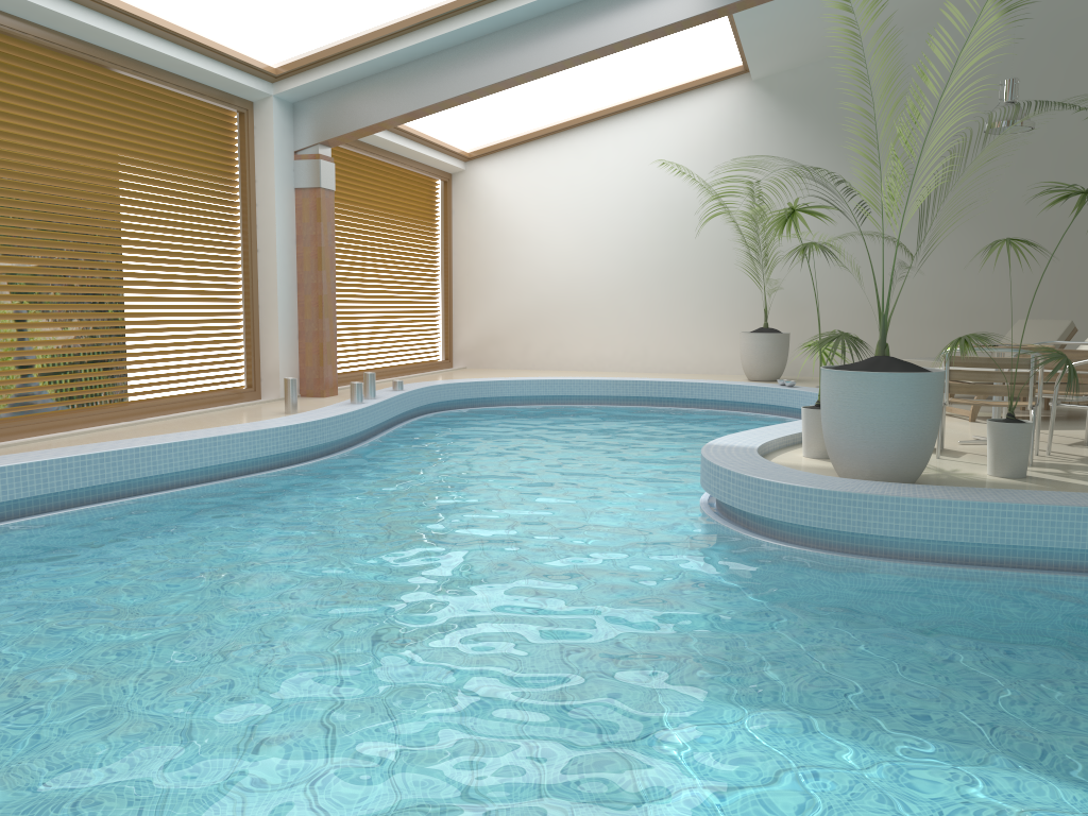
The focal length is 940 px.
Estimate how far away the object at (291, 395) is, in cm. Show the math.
Opposite edges: (291, 377), (291, 413)
Real size ≈ 33.0 cm
Size in pixels = 413 - 377 = 36 px
Distance = focal length * real size / size in pixels = 940 * 33.0 / 36 = 861.7 cm
